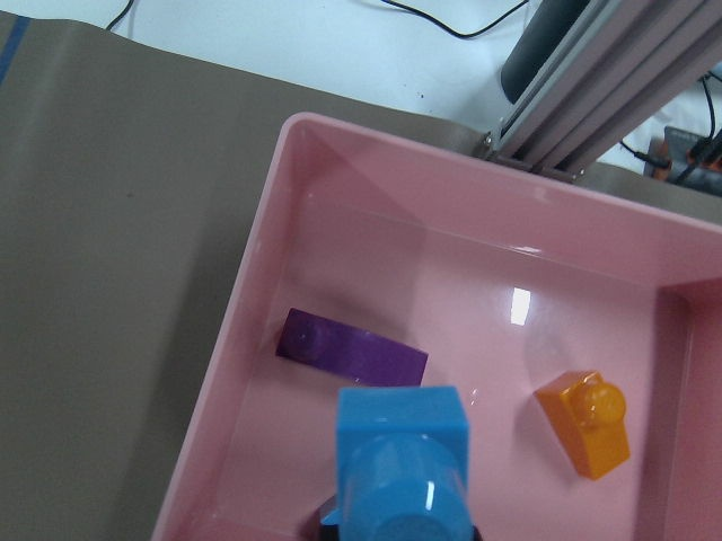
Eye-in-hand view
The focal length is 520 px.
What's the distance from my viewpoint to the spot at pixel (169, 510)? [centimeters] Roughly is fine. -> 24cm
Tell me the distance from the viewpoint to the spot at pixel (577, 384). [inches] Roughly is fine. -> 13in
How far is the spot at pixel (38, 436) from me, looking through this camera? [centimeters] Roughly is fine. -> 34cm
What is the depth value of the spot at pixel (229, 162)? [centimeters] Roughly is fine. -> 39cm
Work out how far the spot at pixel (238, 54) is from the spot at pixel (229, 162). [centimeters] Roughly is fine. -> 20cm
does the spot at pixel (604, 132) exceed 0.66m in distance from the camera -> no
